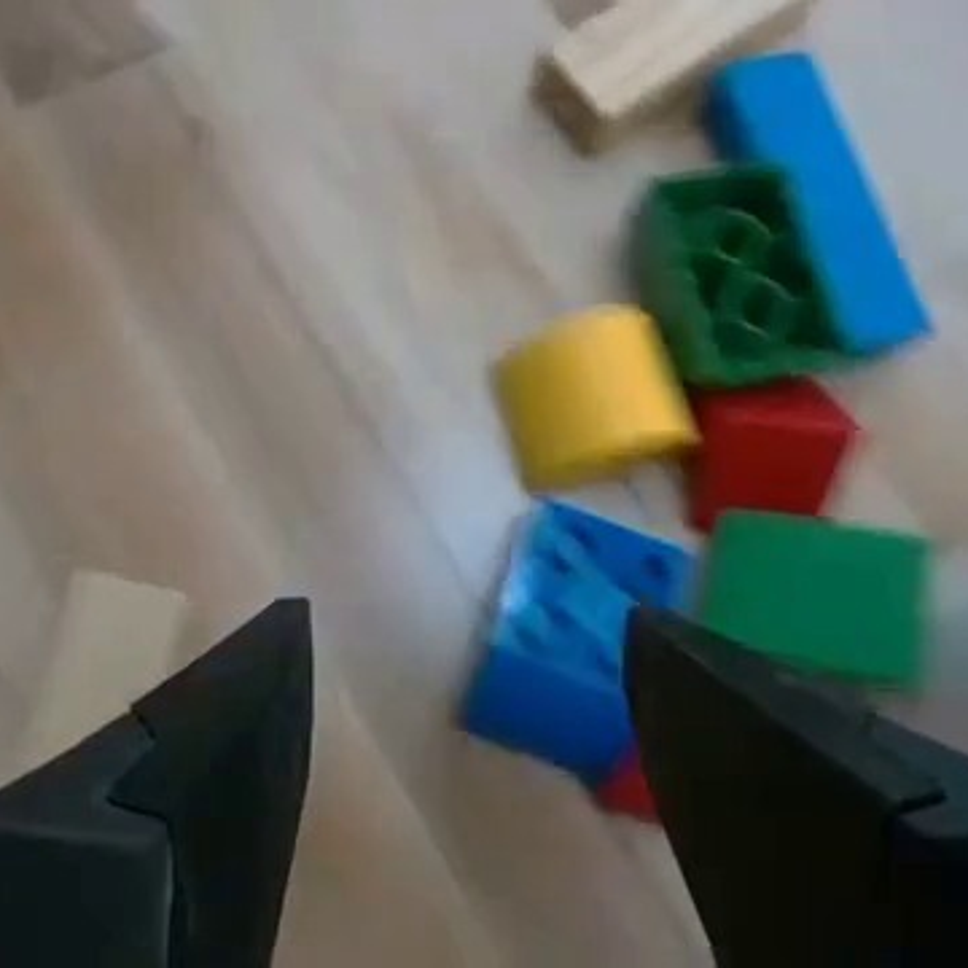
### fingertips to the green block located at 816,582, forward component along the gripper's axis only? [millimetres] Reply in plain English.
The axial distance from the jaws to the green block located at 816,582 is 60 mm.

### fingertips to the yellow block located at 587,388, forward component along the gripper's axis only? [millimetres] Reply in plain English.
The axial distance from the jaws to the yellow block located at 587,388 is 79 mm.

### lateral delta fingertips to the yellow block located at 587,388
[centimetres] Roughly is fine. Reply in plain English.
Measured sideways from the fingers, the position of the yellow block located at 587,388 is 3 cm to the right.

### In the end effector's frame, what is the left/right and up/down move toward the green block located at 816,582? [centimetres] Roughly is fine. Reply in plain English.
To line the gripper up with the green block located at 816,582 in its own frame, it should move 7 cm to the right and 2 cm down.

